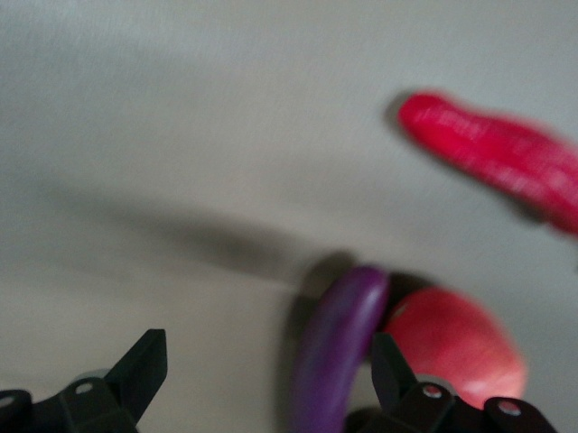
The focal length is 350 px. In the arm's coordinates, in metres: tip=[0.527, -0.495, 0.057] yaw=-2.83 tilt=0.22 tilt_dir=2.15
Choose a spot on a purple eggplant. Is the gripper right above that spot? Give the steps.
Purple eggplant: at (337, 347)
Going straight down, the gripper lands at: (269, 290)
Error right in the picture ~ 0.037 m
Error up in the picture ~ -0.018 m
Picture right, in the arm's axes = (cos(yaw), sin(yaw)) = (cos(-2.83), sin(-2.83)) = (-0.952, -0.307)
Picture up, in the arm's axes = (-sin(yaw), cos(yaw)) = (0.307, -0.952)
Move = error right * picture right + error up * picture up = 0.037 * (-0.952, -0.307) + (-0.018) * (0.307, -0.952) = (-0.041, 0.006) m
Target = tip + move = (0.527, -0.495) + (-0.041, 0.006) = (0.486, -0.489) m
Length of the move = sqrt((-0.041)**2 + 0.006**2) = 0.041 m
Lined up (within 0.02 m)? 0.041 >= 0.02, so no
